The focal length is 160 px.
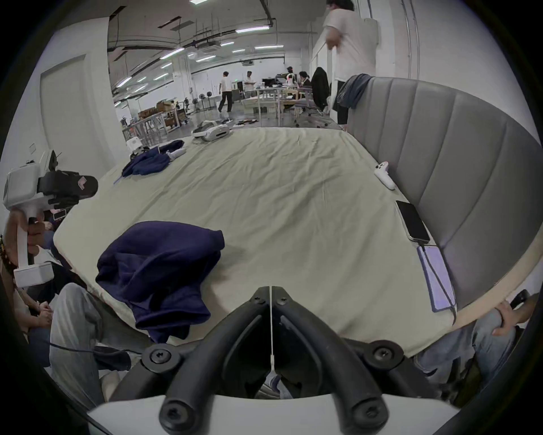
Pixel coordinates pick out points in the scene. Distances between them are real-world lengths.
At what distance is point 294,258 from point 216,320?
0.175 m

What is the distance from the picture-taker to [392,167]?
46.6cm

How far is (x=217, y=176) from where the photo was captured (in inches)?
20.59

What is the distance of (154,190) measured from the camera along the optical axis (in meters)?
0.504

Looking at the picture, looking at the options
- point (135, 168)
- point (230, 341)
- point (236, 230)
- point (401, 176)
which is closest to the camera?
point (230, 341)

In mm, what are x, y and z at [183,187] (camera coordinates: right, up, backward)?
(-303, 104, -493)

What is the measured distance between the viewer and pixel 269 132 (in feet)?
2.874

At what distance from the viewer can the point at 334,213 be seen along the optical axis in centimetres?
37.0

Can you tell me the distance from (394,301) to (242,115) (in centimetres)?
523.9

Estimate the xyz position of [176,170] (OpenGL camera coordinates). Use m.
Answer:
(-0.414, 0.209, -0.602)

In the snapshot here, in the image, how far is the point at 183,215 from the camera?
1.292ft

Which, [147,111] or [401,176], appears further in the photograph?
[147,111]

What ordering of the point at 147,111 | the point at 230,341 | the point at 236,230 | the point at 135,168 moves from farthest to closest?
the point at 147,111
the point at 135,168
the point at 236,230
the point at 230,341

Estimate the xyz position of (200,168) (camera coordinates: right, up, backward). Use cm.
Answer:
(-28.5, 20.0, -58.6)

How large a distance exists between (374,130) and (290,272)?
0.700m

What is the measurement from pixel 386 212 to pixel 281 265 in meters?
0.320

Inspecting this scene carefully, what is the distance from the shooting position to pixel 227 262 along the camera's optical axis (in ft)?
0.966

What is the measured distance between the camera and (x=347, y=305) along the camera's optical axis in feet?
0.726

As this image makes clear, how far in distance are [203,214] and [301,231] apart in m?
0.248

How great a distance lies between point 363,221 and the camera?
1.139 ft

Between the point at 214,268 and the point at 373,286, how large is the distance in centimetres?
29.9

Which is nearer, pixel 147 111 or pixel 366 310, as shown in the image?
pixel 366 310
